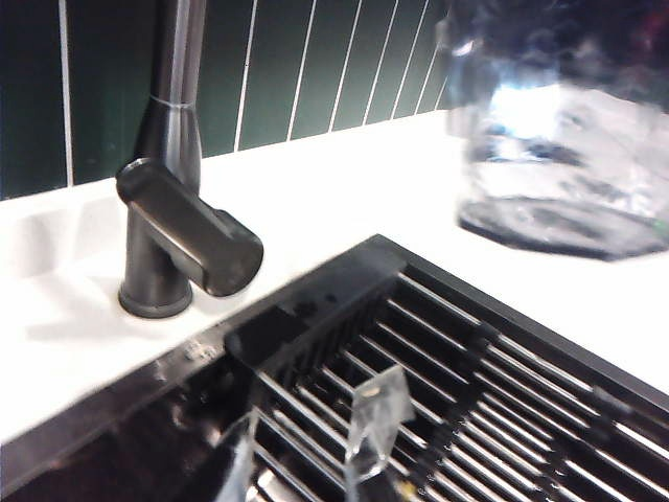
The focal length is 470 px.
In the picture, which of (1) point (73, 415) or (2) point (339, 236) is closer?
(1) point (73, 415)

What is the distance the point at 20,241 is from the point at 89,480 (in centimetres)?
15.4

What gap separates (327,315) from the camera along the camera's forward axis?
35.9cm

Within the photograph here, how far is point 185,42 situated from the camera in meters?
0.241

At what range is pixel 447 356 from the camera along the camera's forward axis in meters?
0.447

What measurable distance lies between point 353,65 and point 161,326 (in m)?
0.365

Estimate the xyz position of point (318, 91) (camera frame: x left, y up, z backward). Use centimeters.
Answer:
(2.7, 17.0, -50.3)

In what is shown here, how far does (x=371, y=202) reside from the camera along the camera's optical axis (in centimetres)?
56.9

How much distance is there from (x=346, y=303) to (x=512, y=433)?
0.183 meters

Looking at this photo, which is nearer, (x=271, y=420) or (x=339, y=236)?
(x=271, y=420)

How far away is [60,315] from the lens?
298 mm

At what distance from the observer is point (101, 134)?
32.3 centimetres

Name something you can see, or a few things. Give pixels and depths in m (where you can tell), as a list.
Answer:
- mug [554, 126]
- wide black rectangular sink [470, 388]: 0.437 m

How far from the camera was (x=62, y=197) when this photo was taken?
31.4 cm

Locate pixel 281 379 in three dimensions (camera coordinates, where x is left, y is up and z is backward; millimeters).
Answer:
(44, -90, -338)

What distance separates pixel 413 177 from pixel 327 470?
18.45 inches

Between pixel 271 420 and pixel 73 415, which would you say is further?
pixel 271 420

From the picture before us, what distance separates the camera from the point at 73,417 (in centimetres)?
24.2
